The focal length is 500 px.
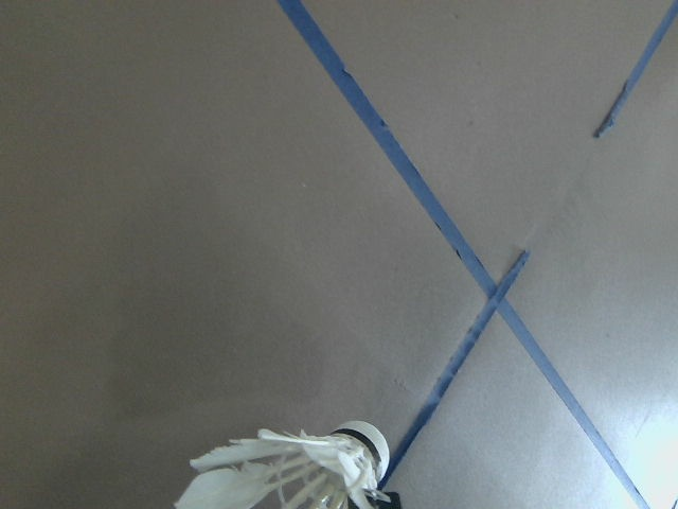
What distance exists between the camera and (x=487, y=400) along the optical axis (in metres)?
0.311

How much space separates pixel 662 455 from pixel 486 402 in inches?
11.12

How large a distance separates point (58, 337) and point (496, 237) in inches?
9.27

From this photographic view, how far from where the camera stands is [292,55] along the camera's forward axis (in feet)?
0.701

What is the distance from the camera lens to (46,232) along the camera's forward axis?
0.168 m

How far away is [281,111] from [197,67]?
3.8 centimetres

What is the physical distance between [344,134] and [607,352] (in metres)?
0.294

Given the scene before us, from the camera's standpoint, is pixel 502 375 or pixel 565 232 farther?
pixel 565 232

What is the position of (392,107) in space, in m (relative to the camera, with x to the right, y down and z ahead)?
(0.027, -0.077, 0.247)

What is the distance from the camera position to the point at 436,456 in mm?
289

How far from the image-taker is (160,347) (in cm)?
19.3

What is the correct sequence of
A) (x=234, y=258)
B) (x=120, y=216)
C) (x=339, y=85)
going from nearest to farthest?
(x=120, y=216) → (x=234, y=258) → (x=339, y=85)

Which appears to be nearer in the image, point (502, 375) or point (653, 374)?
point (502, 375)

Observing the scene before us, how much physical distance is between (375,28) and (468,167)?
9.2 cm

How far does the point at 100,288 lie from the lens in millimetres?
179

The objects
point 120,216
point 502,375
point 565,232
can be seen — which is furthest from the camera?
point 565,232

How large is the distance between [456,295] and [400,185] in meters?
0.075

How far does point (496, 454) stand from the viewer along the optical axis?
1.055 feet

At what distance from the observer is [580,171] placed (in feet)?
1.139

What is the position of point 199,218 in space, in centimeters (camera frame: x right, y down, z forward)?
(-5.5, -1.8, 19.7)

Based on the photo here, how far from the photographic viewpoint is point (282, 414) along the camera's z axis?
22.7cm

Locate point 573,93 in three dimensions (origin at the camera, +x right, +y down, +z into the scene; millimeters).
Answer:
(158, -114, 334)

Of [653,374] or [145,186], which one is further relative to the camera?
[653,374]
